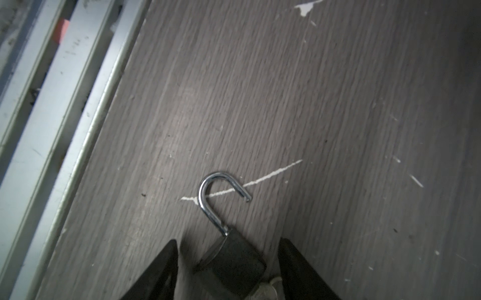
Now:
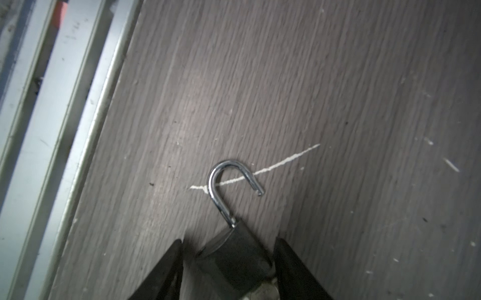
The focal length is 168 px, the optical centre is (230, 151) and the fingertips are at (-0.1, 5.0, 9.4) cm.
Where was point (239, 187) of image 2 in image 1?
[228, 198]
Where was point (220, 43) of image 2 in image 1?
[213, 65]
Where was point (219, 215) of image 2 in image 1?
[210, 225]
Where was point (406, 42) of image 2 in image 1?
[376, 73]
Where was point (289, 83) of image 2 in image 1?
[275, 104]
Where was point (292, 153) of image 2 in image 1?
[277, 167]
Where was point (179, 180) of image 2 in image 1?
[170, 192]
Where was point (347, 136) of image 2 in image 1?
[326, 153]
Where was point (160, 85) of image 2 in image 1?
[155, 101]
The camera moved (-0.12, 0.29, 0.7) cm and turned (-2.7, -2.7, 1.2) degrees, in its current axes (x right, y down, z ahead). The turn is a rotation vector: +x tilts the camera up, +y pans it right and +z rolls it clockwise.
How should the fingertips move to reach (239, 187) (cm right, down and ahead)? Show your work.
Same point in image 1: (228, 198)
Lens distortion: small
With the camera's turn undone = (228, 198) rotated by (2.7, 2.7, -1.2) degrees = (237, 190)
Shift in y = 190 - 187 = 3 px, too small to triangulate
Depth ≈ 10.0 cm
Right of the camera = (x - centre x) * depth / focal length = (239 - 230) * 10.0 / 168 = 0.5 cm
Down from the camera = (y - centre y) * depth / focal length = (187 - 151) * 10.0 / 168 = 2.1 cm
From the fingertips = (right, down, depth) - fingertips = (0.5, 2.1, 10.0) - (-0.1, 5.0, 9.4) = (0.6, -2.9, 0.6) cm
Between the fingers? no
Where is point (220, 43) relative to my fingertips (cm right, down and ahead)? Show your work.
Same point in image 1: (213, 65)
Lens distortion: small
With the camera's turn undone = (213, 65) rotated by (2.7, 2.7, -1.2) degrees = (219, 55)
Shift in y = 55 - 43 = 12 px
Pixels from centre = 55 - 151 = -96 px
Depth = (focal length * move down - pixels from centre * move ahead) / shift = (168 * 0.29 - (-96) * 0.7) / 12 = (48.72 - (-67.2)) / 12 = 115.92 / 12 = 9.7 cm
Right of the camera ≈ -0.6 cm
Down from the camera ≈ -5.8 cm
From the fingertips = (right, down, depth) - fingertips = (-0.6, -5.8, 9.7) - (-0.1, 5.0, 9.4) = (-0.5, -10.8, 0.3) cm
Between the fingers? no
